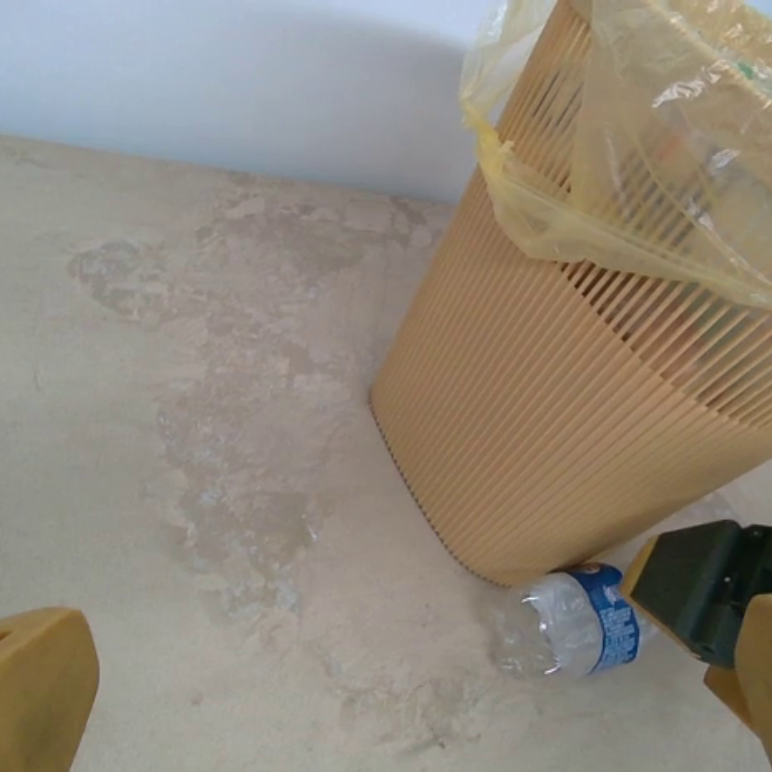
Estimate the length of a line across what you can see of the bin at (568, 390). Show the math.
Real span ≈ 22.2 cm
Opposite edges: (518, 79), (741, 474)
Span in pixels = √((741 - 518)² + (474 - 79)²) = 454 px
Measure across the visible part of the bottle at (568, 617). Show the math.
Real span ≈ 6.1 cm
Opposite edges: (557, 574), (584, 675)
Span in pixels = √((584 - 557)² + (675 - 574)²) = 105 px
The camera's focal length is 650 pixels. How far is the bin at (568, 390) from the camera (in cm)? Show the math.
Depth = focal length · real span / span in pixels = 650 · 22.2 / 454 = 31.8 cm
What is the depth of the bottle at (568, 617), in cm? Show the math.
Depth = focal length · real span / span in pixels = 650 · 6.1 / 105 = 37.8 cm
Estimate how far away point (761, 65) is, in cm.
41.9
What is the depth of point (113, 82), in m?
0.513
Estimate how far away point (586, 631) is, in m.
0.374
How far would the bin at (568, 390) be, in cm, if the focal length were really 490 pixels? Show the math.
Depth = focal length · real span / span in pixels = 490 · 22.2 / 454 = 24.0 cm
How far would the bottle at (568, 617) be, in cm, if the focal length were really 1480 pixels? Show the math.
Depth = focal length · real span / span in pixels = 1480 · 6.1 / 105 = 86.0 cm
